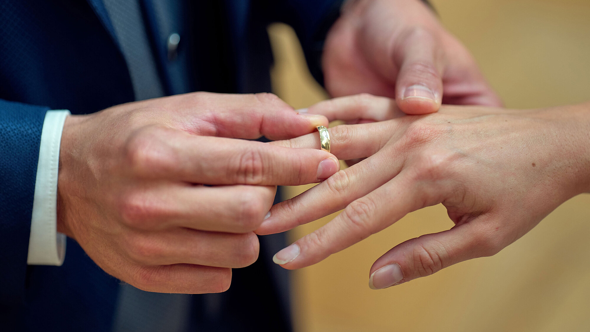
Question: How long is it, the white shirt cuff at (47, 196)? Measure in centimeters. Digits only.
Answer: 8

Question: Depth of the white shirt cuff at (47, 196) from the viewer? Measure in centimeters. Digits only.
Answer: 21

